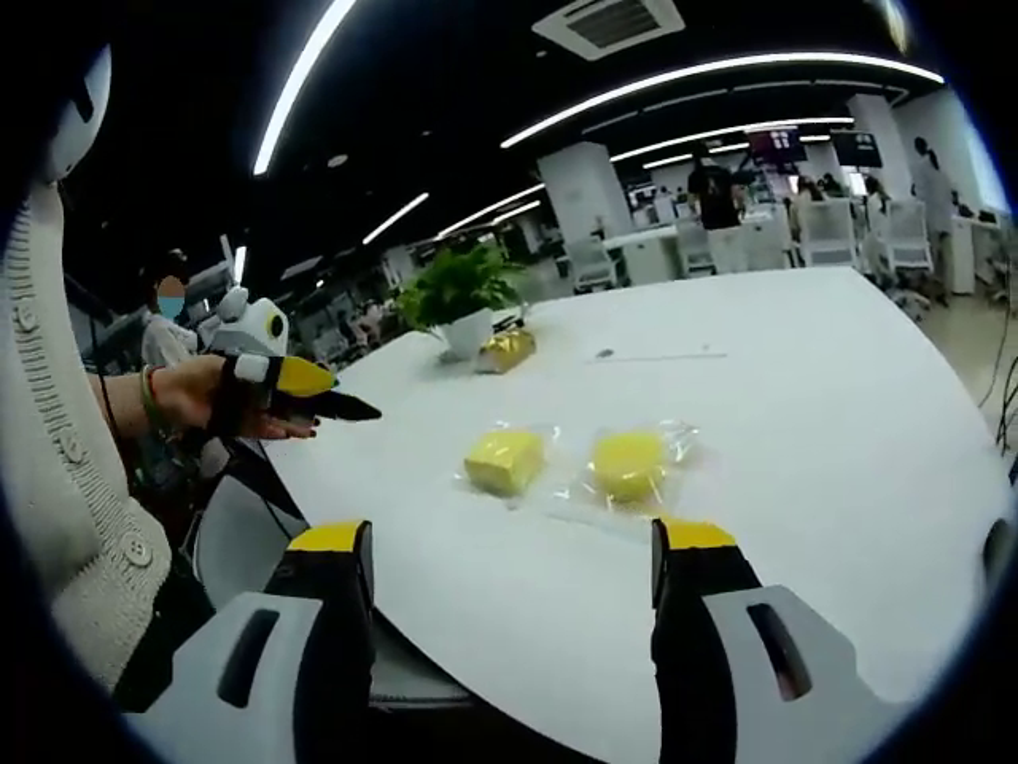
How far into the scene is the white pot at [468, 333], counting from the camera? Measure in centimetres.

94.7 cm.

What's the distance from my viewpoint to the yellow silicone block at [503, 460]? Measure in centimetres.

39.3 cm.

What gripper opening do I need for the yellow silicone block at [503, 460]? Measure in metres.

0.099 m.

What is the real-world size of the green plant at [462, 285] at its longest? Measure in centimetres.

36.8 cm.

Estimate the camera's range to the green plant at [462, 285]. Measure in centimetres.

89.7 cm.

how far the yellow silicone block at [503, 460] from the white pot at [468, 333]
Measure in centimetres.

60.8 cm.

